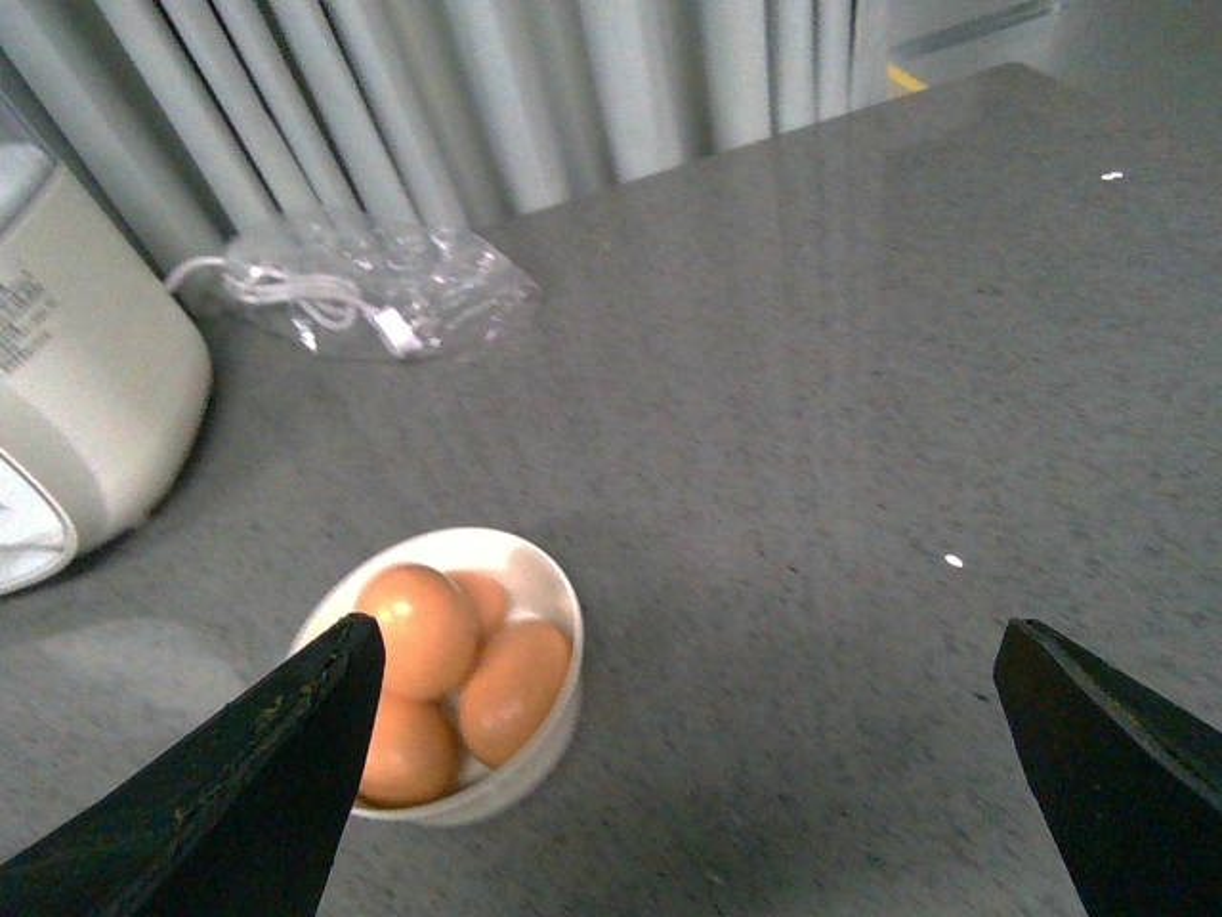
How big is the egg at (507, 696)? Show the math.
Real size ≈ 5.4 cm
Opposite edges: (475, 756), (547, 624)
Size in the image = √((547 − 475)² + (756 − 624)²) = 150 px
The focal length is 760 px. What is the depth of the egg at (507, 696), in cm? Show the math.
Distance = focal length × real size ÷ size in the image = 760 × 5.4 ÷ 150 = 27.4 cm
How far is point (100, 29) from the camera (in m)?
0.489
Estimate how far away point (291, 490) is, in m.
0.441
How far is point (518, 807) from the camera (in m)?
0.285
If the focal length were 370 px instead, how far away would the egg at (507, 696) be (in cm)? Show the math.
Distance = focal length × real size ÷ size in the image = 370 × 5.4 ÷ 150 = 13.3 cm
